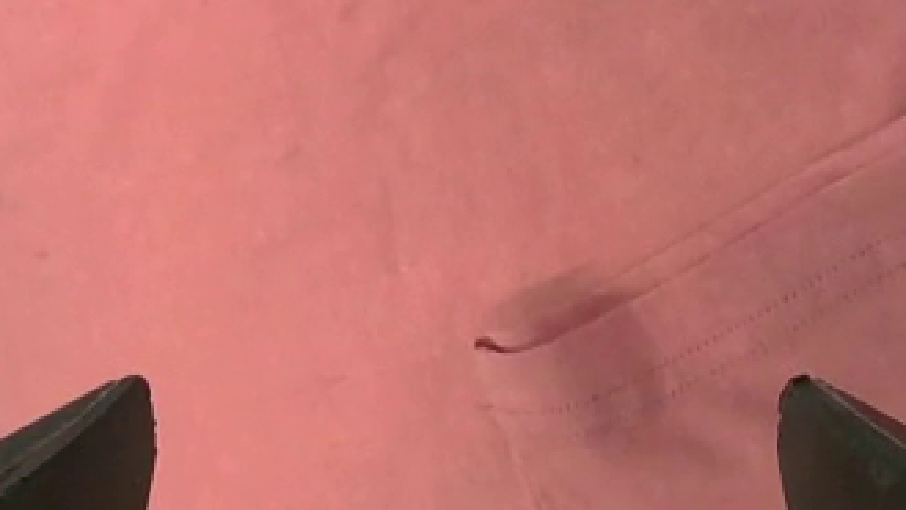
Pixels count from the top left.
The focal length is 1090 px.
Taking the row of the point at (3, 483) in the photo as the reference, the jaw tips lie above it.
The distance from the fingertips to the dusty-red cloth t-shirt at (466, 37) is 0.122 m.
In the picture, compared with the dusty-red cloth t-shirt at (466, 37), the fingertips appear lower.
